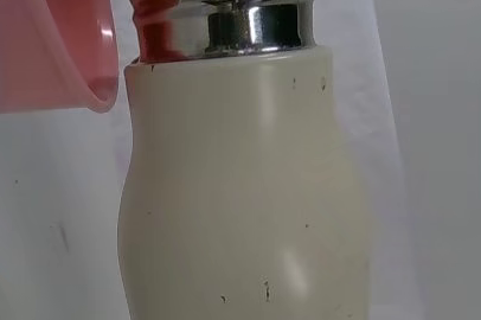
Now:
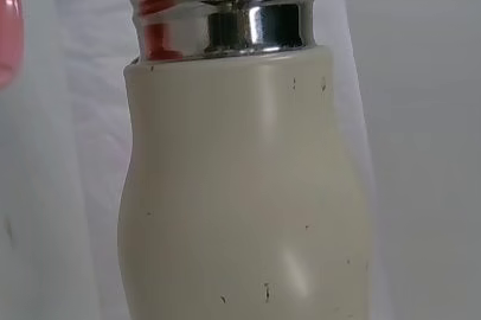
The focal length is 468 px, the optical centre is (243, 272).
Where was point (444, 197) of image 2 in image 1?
[472, 195]
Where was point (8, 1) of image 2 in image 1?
[104, 31]
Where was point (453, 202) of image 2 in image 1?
[480, 199]
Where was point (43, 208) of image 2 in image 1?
[89, 212]
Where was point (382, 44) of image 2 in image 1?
[408, 43]
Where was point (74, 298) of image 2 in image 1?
[116, 298]
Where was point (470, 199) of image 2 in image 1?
out of view
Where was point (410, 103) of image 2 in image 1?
[437, 102]
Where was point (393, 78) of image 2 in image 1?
[420, 77]
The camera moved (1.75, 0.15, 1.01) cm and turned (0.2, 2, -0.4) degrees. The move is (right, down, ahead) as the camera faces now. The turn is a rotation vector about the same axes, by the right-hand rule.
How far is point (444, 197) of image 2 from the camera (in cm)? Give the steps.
In image 1: (472, 195)
Lens distortion: small
Without the rotation = (472, 195) rotated by (-0.2, -2, 0.4) degrees = (452, 199)
Shift in x = 452 − 444 = 8 px, too small to triangulate
Depth ≈ 68.1 cm
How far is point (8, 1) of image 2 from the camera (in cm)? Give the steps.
In image 1: (104, 31)
Lens distortion: small
Without the rotation = (104, 31) rotated by (-0.2, -2, 0.4) degrees = (88, 29)
Shift in x = 88 − 8 = 80 px
Pixels from centre = 88 − 243 = -155 px
Depth = (focal length × move right − pixels from centre × move ahead) ÷ shift = (468 × 1.75 − (-155) × 1.01) ÷ 80 = (819 − (-156.55)) ÷ 80 = 975.55 ÷ 80 = 12.2 cm
